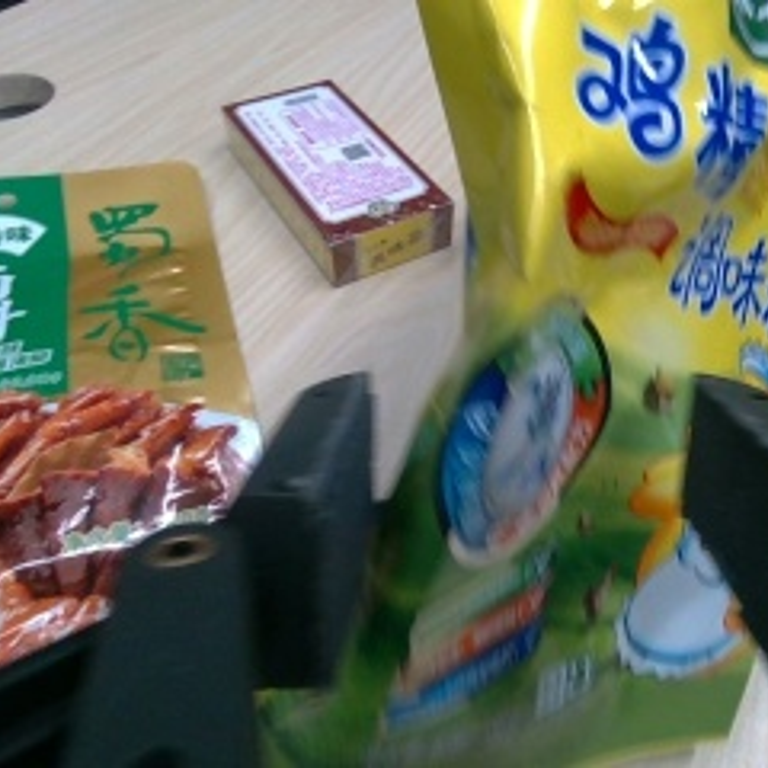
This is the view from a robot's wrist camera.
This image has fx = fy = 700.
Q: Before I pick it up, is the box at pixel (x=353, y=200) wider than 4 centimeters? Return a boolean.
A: true
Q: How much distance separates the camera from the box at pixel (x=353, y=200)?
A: approx. 29.4 centimeters
